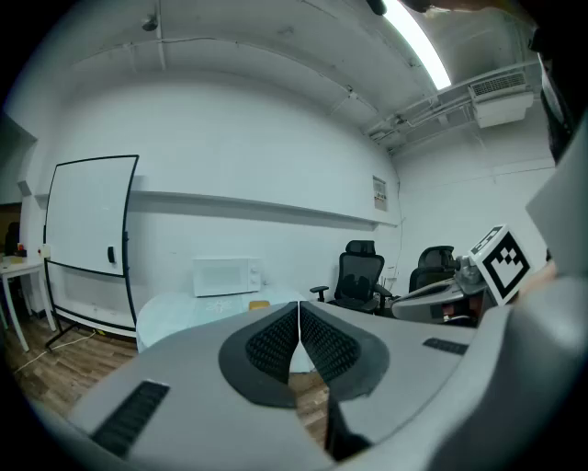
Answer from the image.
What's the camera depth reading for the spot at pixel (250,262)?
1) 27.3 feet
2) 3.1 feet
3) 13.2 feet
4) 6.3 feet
2)

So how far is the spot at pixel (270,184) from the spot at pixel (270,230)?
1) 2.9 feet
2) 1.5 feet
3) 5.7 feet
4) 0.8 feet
2)

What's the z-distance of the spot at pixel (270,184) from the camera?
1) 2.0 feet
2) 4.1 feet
2)

